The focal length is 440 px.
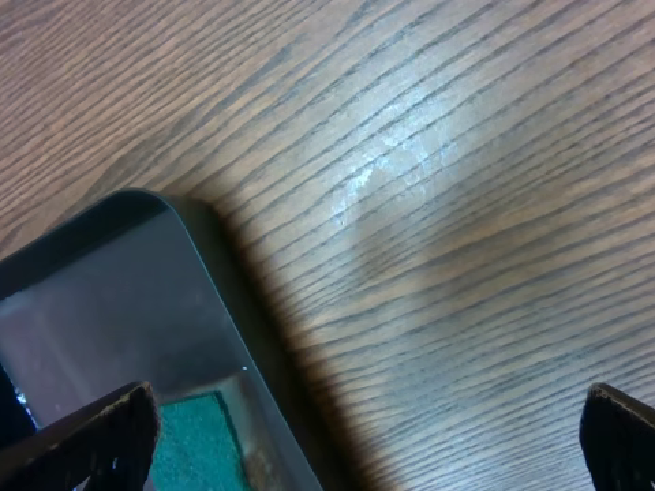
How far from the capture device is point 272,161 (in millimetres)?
219

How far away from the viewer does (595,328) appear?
19.2 cm

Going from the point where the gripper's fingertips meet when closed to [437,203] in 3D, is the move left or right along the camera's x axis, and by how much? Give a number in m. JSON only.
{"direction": "right", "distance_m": 0.043}

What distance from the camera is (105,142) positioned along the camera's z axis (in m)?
0.24

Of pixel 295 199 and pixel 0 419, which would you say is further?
pixel 0 419

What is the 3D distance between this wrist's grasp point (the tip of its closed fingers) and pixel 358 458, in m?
0.16

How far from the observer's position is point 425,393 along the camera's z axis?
0.719 feet

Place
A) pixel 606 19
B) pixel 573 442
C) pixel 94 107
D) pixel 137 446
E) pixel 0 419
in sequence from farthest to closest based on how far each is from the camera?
pixel 0 419
pixel 94 107
pixel 573 442
pixel 606 19
pixel 137 446

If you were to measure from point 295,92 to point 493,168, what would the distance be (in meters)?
0.10

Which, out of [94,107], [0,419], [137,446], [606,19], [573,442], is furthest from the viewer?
[0,419]

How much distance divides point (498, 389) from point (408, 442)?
55 millimetres

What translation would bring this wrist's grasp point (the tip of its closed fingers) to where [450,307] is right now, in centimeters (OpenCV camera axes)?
(5.1, -0.5, 11.4)

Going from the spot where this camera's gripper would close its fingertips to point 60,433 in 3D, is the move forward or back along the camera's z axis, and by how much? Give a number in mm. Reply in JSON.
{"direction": "back", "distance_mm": 21}

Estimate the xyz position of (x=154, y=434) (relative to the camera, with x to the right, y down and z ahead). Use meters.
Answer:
(-0.037, 0.041, 0.099)

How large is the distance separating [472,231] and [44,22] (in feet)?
0.79

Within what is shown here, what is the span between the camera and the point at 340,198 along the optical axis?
21.3 centimetres

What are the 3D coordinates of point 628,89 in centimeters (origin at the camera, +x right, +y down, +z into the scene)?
(12.6, -6.5, 17.3)

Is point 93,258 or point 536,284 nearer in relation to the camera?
point 536,284

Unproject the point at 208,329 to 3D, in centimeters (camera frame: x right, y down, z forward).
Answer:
(-6.3, 4.5, 24.2)

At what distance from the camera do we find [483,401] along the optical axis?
0.695 feet

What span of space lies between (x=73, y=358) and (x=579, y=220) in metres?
0.28

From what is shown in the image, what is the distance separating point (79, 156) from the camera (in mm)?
246

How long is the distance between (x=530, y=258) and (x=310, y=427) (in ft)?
0.44

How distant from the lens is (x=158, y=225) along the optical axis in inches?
9.38

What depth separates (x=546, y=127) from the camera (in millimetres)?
184

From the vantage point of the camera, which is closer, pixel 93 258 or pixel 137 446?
pixel 137 446

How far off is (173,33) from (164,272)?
12.0cm
